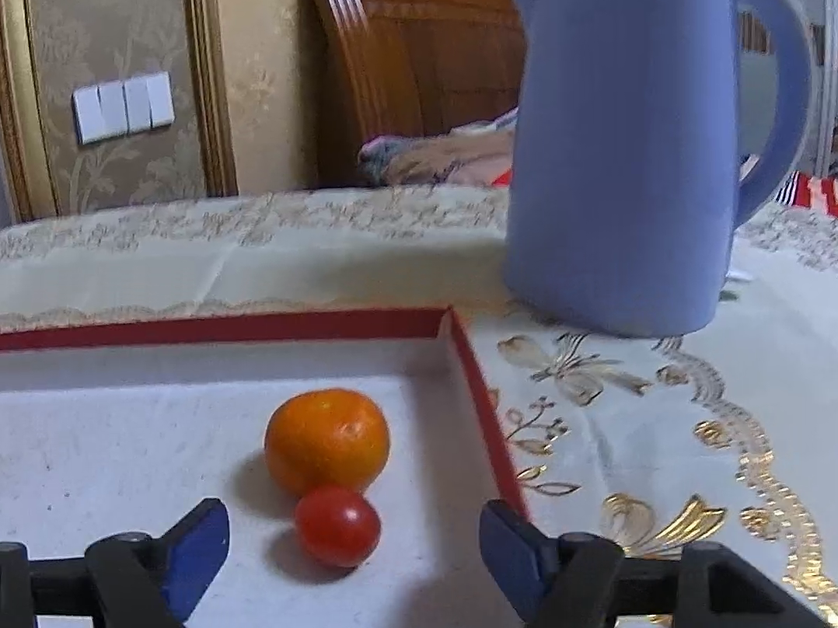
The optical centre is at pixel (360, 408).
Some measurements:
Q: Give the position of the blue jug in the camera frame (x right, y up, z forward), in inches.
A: (5.6, 4.8, 10.3)
